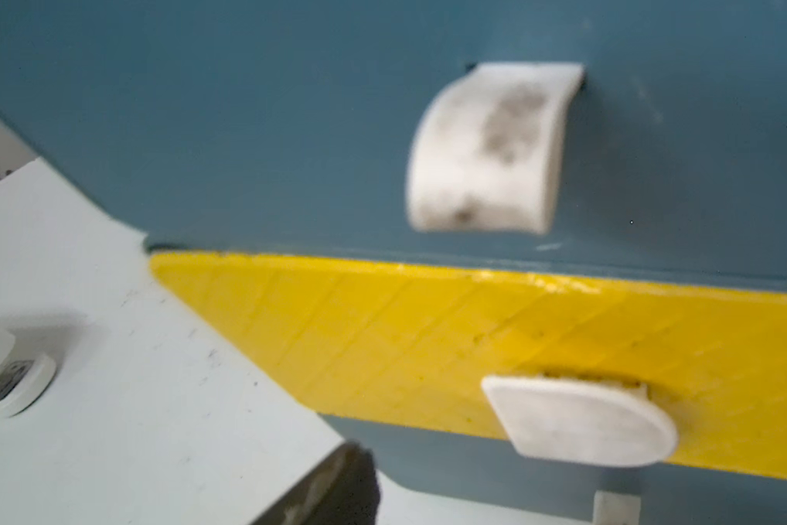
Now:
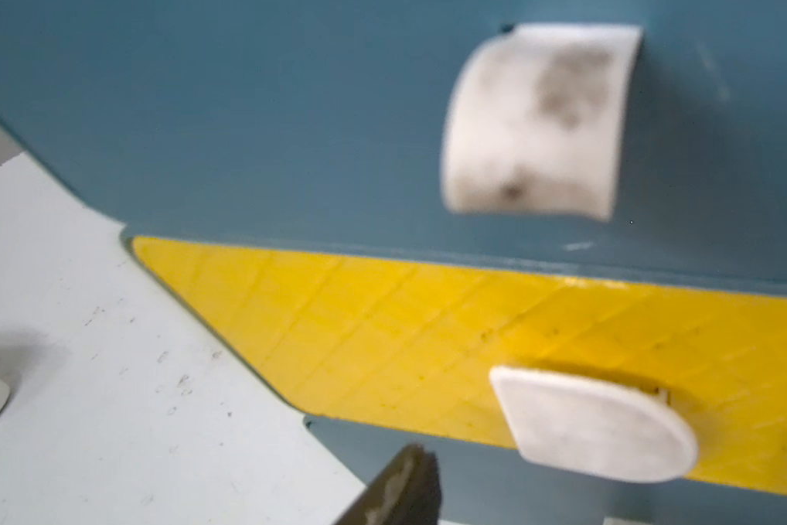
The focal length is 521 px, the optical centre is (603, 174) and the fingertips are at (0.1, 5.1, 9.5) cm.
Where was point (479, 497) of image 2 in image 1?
[484, 480]
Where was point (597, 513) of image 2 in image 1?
[589, 488]
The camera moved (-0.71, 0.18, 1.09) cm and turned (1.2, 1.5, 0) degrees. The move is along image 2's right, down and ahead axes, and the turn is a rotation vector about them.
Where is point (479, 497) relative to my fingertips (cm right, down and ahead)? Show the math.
In image 1: (484, 480)
Lens distortion: small, but non-square pixels can throw off triangulation
Depth ≈ 16.6 cm
Right of the camera ≈ -4.0 cm
Down from the camera ≈ 9.6 cm
Offset = (right, down, depth) - fingertips = (-4.0, 9.6, 16.6) - (0.1, 5.1, 9.5) = (-4.1, 4.5, 7.1) cm
Between the fingers? no
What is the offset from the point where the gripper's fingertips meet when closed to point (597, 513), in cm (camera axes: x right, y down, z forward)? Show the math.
In image 1: (589, 488)
Lens distortion: small
With the camera's turn undone = (589, 488) rotated by (-1.2, -1.5, 0) degrees = (575, 503)
Parallax in x = 575 - 597 = -22 px
Pixels from centre = 575 - 603 = -28 px
Depth = (focal length × move right - pixels from centre × move ahead) / parallax = (521 × (-0.71) - (-28) × 1.09) / (-22) = (-369.91 - (-30.52)) / (-22) = -339.39 / (-22) = 15.4 cm
Right of the camera ≈ -0.2 cm
Down from the camera ≈ 9.3 cm
Offset = (right, down, depth) - fingertips = (-0.2, 9.3, 15.4) - (0.1, 5.1, 9.5) = (-0.3, 4.2, 5.9) cm
Between the fingers? no
